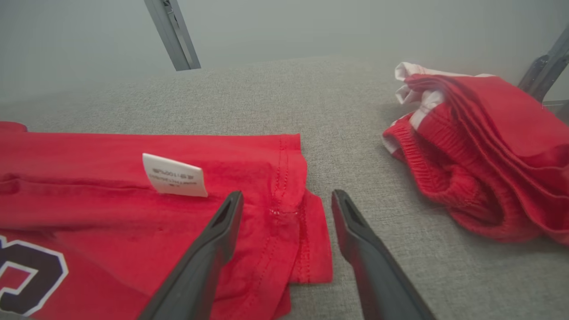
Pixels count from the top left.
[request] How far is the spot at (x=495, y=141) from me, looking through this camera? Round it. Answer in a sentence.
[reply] The z-distance from the camera to the spot at (x=495, y=141) is 11cm.
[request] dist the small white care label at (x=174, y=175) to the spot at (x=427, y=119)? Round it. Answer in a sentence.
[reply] The direct distance between the small white care label at (x=174, y=175) and the spot at (x=427, y=119) works out to 16cm.
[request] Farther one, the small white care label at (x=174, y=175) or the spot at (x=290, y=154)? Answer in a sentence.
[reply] From the camera's viewpoint, the farther of the small white care label at (x=174, y=175) and the spot at (x=290, y=154) is the spot at (x=290, y=154).
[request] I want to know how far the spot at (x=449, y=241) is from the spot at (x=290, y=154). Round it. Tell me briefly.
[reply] Straight-line distance, the spot at (x=449, y=241) to the spot at (x=290, y=154): 12cm.
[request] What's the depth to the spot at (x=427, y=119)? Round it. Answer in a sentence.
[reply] From the viewpoint of this photo, the spot at (x=427, y=119) is 15cm away.
